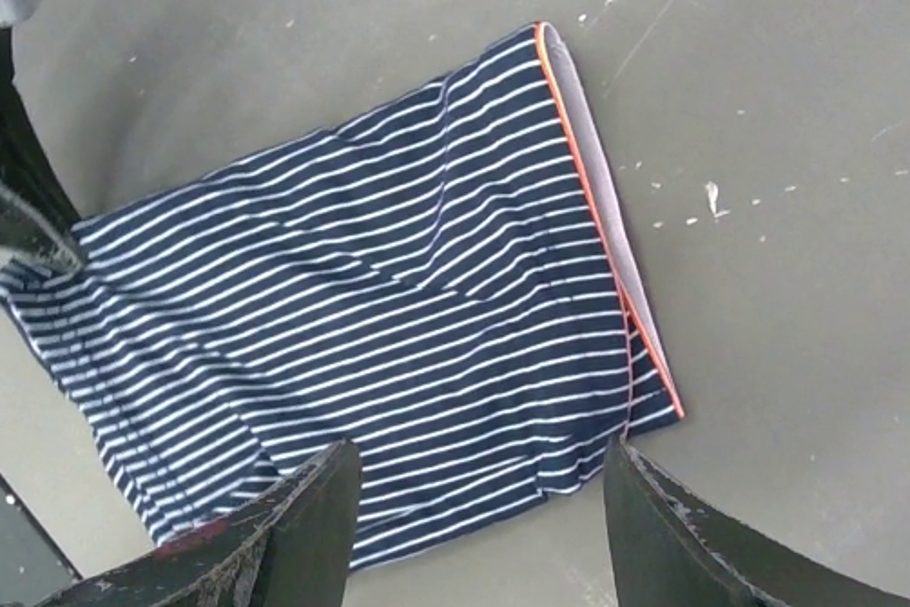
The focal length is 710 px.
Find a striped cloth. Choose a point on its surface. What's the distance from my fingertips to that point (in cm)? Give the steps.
Where the fingertips would meet: pixel (480, 461), depth ≈ 14.9 cm
Striped cloth: pixel (392, 281), depth ≈ 27.3 cm
Ahead = object depth − fingertip depth = 27.3 − 14.9 = 12.4 cm
Right of the fingertips ≈ -3.7 cm
Down from the fingertips ≈ -5.2 cm
Straight-line distance = √(ahead² + right² + down²) = √(12.4² + (-3.7)² + (-5.2)²) = 13.9 cm
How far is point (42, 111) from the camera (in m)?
0.325
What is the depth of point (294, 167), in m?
0.278
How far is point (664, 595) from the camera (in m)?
0.101
